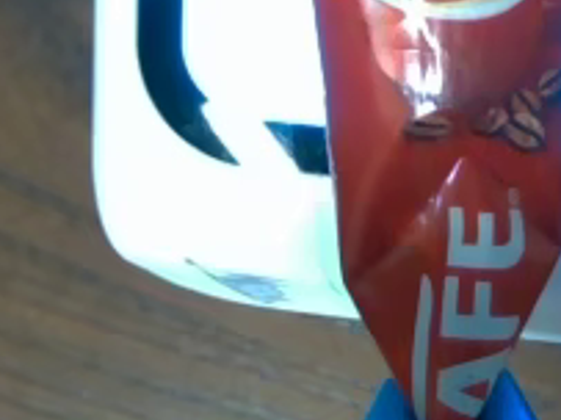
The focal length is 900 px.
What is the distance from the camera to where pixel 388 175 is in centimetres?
7.4

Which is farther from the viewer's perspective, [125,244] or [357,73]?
[125,244]

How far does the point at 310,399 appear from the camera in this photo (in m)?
0.184

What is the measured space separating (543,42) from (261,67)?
0.053 meters

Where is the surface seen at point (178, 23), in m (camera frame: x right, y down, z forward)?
(-0.013, -0.025, 0.119)

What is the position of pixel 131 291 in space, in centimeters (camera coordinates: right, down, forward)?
(-2.9, 1.6, 19.4)

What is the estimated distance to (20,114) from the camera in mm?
202

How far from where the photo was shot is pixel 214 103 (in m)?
0.120

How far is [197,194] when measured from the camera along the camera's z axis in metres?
0.124

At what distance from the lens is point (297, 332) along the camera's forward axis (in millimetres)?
185

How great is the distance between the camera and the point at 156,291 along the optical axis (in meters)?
0.193

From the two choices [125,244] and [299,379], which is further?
[299,379]

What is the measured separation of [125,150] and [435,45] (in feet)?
0.215

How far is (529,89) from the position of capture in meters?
0.070

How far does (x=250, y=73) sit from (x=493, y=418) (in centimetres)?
5.7

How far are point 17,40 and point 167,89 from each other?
94 millimetres

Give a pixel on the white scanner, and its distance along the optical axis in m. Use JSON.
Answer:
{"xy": [147, 222], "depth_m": 0.128}
